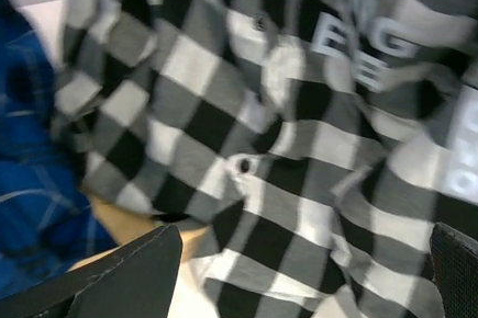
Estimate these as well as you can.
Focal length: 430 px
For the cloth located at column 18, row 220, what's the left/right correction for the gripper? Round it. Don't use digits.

seven inches to the left

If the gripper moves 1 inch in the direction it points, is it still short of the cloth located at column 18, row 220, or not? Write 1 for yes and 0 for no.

1

